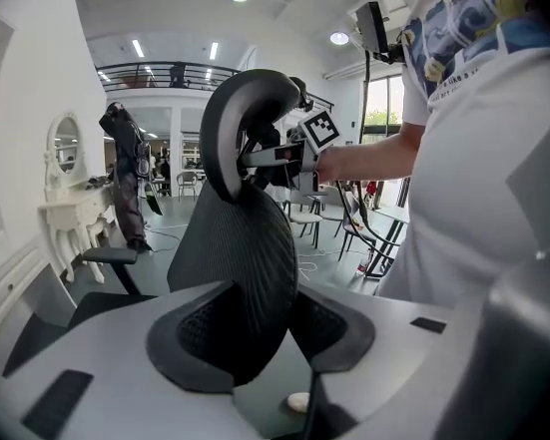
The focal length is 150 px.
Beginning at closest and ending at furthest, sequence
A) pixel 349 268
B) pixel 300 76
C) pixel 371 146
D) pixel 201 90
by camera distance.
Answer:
pixel 371 146 → pixel 349 268 → pixel 201 90 → pixel 300 76

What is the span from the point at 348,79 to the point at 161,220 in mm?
7280

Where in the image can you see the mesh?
(238, 272)

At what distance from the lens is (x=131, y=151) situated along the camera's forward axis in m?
0.925

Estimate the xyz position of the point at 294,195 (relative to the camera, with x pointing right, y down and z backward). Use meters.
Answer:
(0.258, -0.318, -1.907)

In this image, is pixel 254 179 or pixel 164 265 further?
pixel 164 265

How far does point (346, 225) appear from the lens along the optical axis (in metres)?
1.733

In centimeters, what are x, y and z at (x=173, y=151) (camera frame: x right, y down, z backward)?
(-259.0, -173.8, -309.2)

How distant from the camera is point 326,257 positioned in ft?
6.190

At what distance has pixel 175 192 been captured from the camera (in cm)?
349.0

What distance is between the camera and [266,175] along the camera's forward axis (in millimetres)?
288

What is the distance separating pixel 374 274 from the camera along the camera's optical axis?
158.3cm

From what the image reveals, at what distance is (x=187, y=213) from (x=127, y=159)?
1.792m

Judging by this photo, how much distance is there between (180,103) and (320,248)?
446.5 centimetres

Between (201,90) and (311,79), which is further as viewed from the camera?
(311,79)

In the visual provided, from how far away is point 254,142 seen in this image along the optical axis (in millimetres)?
249

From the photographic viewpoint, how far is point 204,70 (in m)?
2.815

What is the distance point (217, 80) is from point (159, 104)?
1806mm
